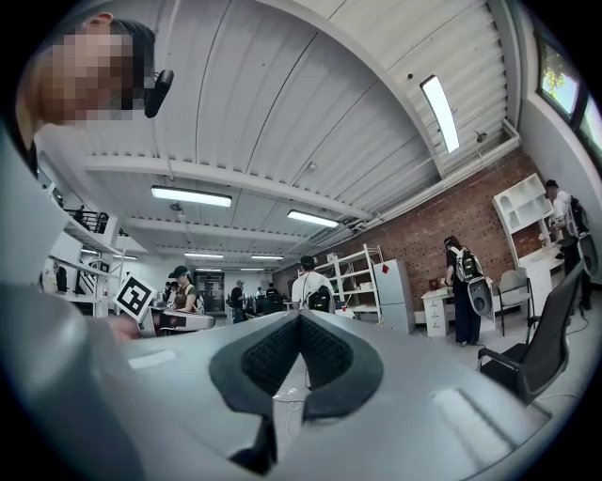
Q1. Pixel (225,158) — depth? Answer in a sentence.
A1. The range from the camera to pixel (225,158) is 157.1cm.

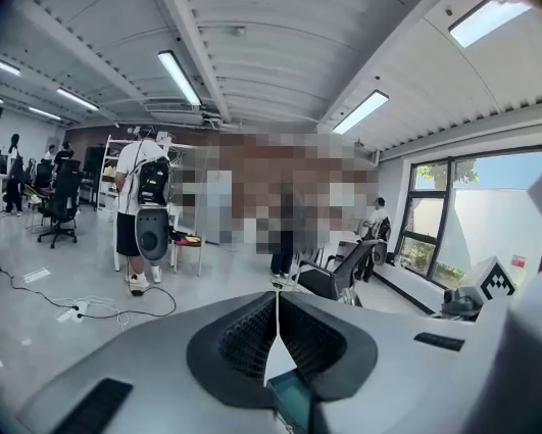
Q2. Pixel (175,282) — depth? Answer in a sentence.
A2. The range from the camera to pixel (175,282) is 152.8cm.

